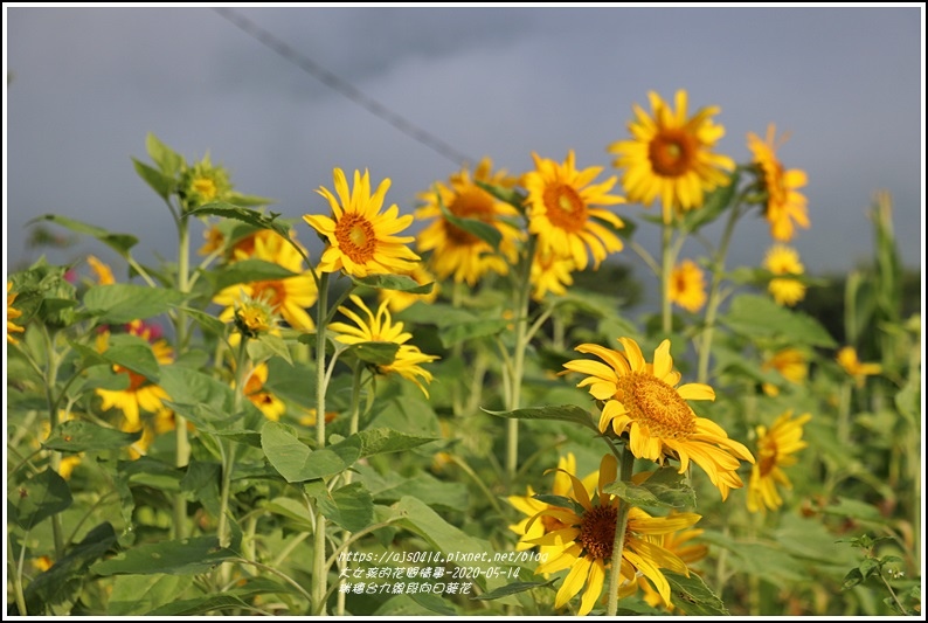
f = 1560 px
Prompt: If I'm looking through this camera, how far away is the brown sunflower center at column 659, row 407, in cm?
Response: 142.8 centimetres

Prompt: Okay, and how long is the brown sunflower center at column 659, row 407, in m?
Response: 0.072 metres

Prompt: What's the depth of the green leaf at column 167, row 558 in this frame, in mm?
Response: 1585 millimetres

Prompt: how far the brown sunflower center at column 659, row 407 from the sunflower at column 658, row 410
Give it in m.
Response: 0.005 metres

